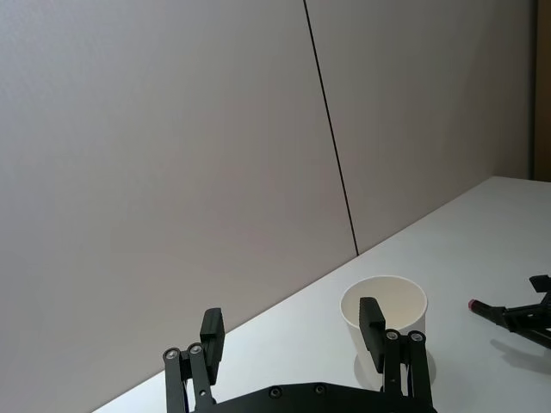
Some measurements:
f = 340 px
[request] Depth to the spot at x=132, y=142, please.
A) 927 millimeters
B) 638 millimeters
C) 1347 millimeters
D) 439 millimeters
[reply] D
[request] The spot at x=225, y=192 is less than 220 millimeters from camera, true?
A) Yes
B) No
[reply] B
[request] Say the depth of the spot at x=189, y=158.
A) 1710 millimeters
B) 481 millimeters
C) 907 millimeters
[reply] B
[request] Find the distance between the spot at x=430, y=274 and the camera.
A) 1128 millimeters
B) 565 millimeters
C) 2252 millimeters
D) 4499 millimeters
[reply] B
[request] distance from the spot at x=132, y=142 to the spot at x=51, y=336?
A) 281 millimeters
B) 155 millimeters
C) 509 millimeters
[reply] A
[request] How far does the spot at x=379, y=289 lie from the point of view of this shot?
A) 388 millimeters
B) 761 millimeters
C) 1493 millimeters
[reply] A
